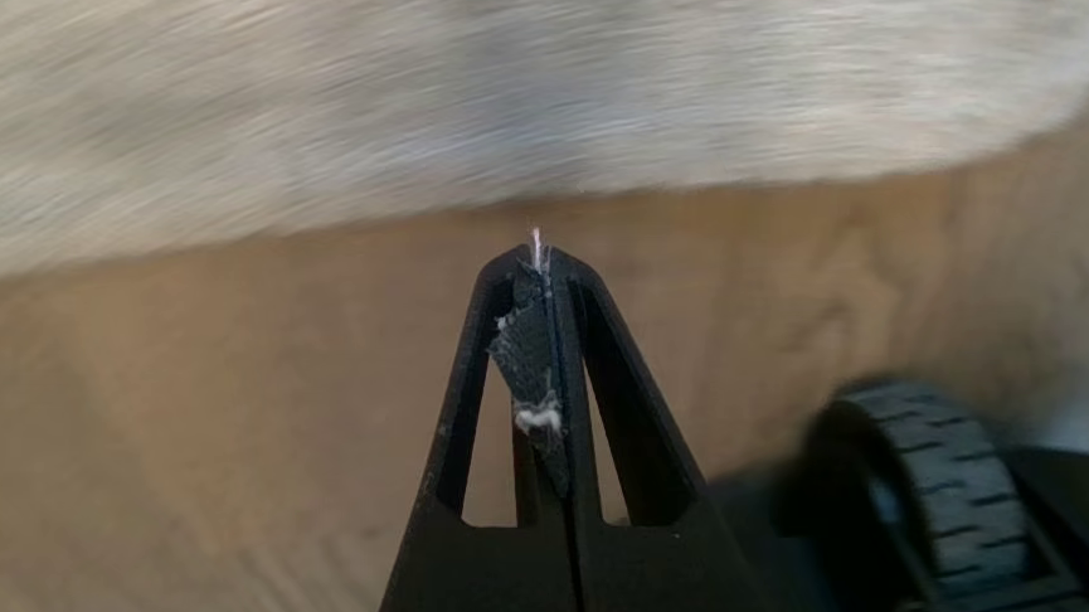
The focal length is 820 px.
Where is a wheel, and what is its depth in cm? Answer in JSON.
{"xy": [949, 496], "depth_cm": 45.4}
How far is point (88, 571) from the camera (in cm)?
54.8
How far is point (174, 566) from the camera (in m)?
0.564
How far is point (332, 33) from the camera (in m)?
0.294
